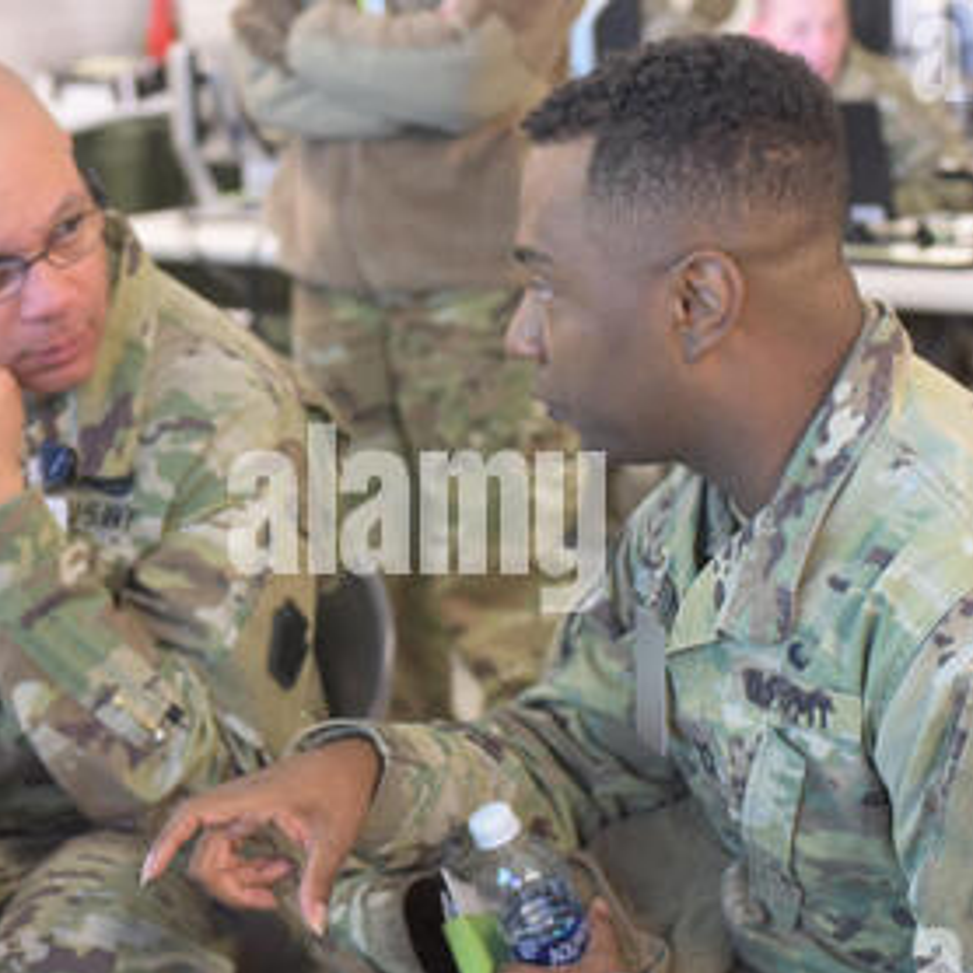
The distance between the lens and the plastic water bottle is 1.88m.
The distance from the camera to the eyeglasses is 2.16m.
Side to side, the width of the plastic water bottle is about 0.06m.
